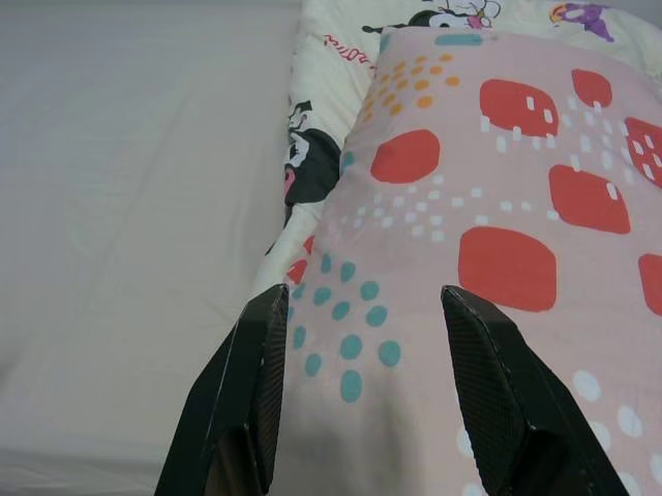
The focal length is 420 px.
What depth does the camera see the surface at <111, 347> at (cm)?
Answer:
35.4 cm.
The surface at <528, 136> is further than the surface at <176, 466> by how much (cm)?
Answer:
27.2 cm.
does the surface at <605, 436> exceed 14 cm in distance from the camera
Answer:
Yes.
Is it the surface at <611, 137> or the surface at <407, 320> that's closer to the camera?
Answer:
The surface at <407, 320>.
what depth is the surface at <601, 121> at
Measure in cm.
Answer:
35.8 cm.
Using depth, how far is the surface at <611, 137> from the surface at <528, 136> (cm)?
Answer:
7.5 cm.
